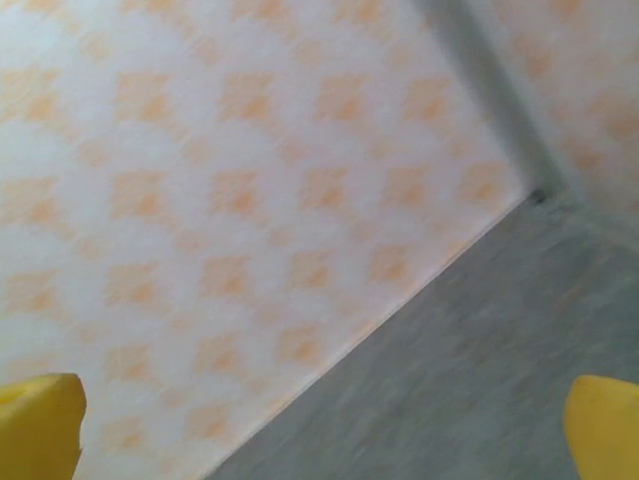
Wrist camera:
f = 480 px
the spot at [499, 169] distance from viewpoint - 21.8 inches
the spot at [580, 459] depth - 3.6 inches
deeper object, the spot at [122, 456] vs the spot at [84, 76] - The spot at [122, 456]
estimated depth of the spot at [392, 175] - 20.6 inches
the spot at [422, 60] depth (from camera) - 19.1 inches
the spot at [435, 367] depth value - 18.2 inches
